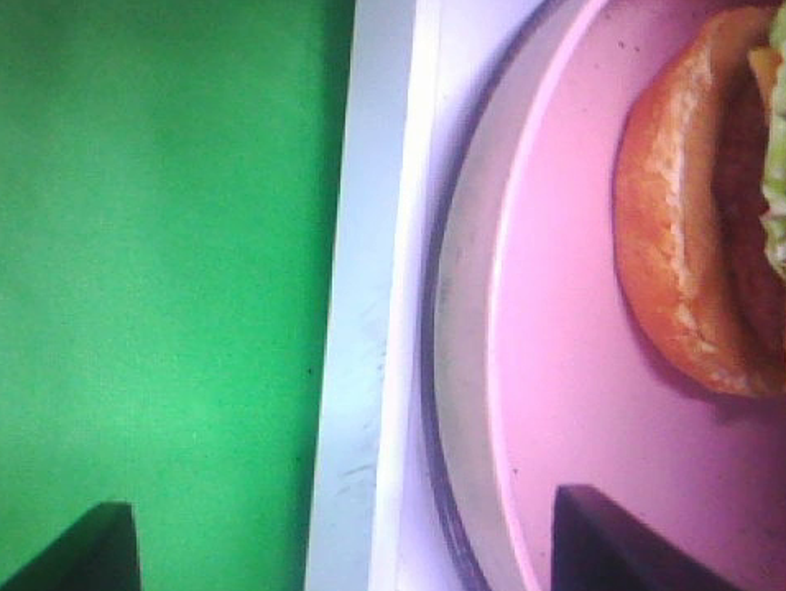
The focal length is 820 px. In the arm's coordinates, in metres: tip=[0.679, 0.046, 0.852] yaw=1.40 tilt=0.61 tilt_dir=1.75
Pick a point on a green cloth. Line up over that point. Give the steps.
Green cloth: pixel (76, 167)
Going straight down, the gripper lands at: (99, 403)
Offset right in the picture ~ -0.001 m
Offset up in the picture ~ 0.057 m
Picture right, in the arm's axes = (cos(yaw), sin(yaw)) = (cos(1.40), sin(1.40)) = (0.170, 0.985)
Picture up, in the arm's axes = (-sin(yaw), cos(yaw)) = (-0.985, 0.170)
Move = offset right * picture right + offset up * picture up = -0.001 * (0.170, 0.985) + 0.057 * (-0.985, 0.170) = (-0.056, 0.009) m
Goal = tip + move = (0.679, 0.046) + (-0.056, 0.009) = (0.623, 0.055) m
Length of the move = sqrt((-0.056)**2 + 0.009**2) = 0.057 m
Lined up to begin with (within 0.02 m)? 0.057 >= 0.02, so no
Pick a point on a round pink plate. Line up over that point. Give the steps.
Round pink plate: pixel (554, 394)
Going straight down, the gripper lands at: (99, 403)
Offset right in the picture ~ 0.105 m
Offset up in the picture ~ 0.000 m
Picture right, in the arm's axes = (cos(yaw), sin(yaw)) = (cos(1.40), sin(1.40)) = (0.170, 0.985)
Picture up, in the arm's axes = (-sin(yaw), cos(yaw)) = (-0.985, 0.170)
Move = offset right * picture right + offset up * picture up = 0.105 * (0.170, 0.985) + 0.000 * (-0.985, 0.170) = (0.018, 0.103) m
Goal = tip + move = (0.679, 0.046) + (0.018, 0.103) = (0.697, 0.149) m
Length of the move = sqrt(0.018**2 + 0.103**2) = 0.105 m
Lined up to begin with (within 0.02 m)? 0.105 >= 0.02, so no
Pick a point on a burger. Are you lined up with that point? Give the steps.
Burger: pixel (740, 152)
Going straight down, the gripper lands at: (99, 403)
Offset right in the picture ~ 0.134 m
Offset up in the picture ~ 0.063 m
Picture right, in the arm's axes = (cos(yaw), sin(yaw)) = (cos(1.40), sin(1.40)) = (0.170, 0.985)
Picture up, in the arm's axes = (-sin(yaw), cos(yaw)) = (-0.985, 0.170)
Move = offset right * picture right + offset up * picture up = 0.134 * (0.170, 0.985) + 0.063 * (-0.985, 0.170) = (-0.039, 0.143) m
Goal = tip + move = (0.679, 0.046) + (-0.039, 0.143) = (0.640, 0.189) m
Length of the move = sqrt((-0.039)**2 + 0.143**2) = 0.148 m
Lined up (within 0.02 m)? 0.148 >= 0.02, so no
